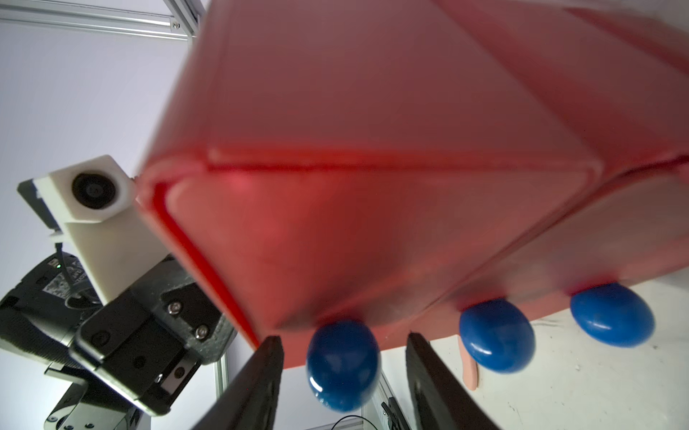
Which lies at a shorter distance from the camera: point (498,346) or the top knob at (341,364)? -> The top knob at (341,364), it seems.
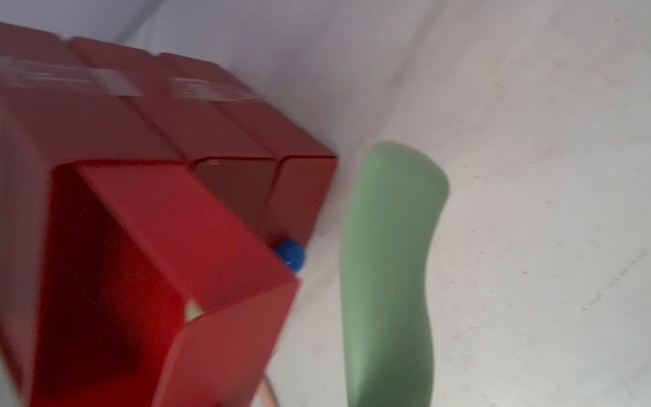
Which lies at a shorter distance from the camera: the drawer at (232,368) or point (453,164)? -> The drawer at (232,368), it seems.
